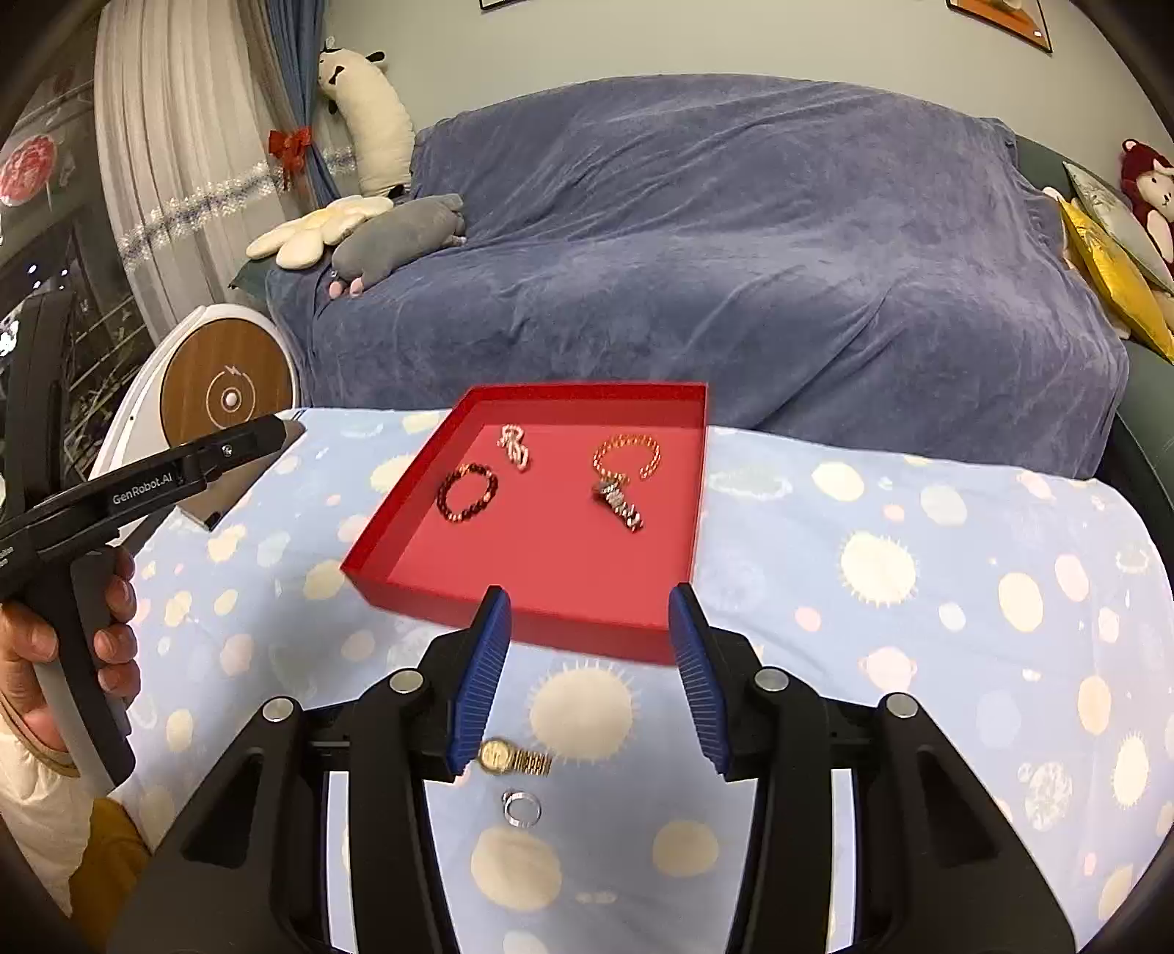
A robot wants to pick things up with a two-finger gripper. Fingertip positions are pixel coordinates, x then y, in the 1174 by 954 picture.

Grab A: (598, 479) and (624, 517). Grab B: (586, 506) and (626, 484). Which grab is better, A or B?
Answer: B

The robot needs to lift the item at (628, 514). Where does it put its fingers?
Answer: [[599, 512], [633, 494]]

